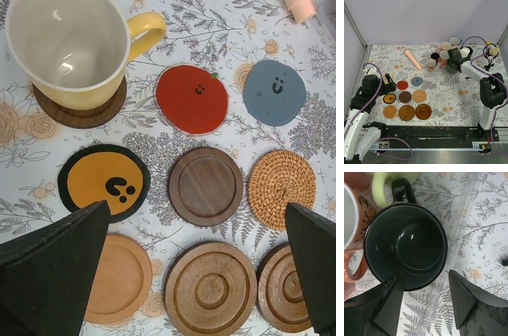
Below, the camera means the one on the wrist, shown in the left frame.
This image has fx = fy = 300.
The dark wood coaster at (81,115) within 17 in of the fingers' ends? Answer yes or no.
yes
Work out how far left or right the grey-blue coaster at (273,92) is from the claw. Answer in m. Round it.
0.09 m to the right
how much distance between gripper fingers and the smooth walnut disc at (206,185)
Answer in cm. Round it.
19 cm
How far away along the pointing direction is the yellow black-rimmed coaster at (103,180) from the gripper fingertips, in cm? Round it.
11 cm
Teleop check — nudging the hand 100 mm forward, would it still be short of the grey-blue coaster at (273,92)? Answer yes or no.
yes
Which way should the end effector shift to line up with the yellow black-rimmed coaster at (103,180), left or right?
left
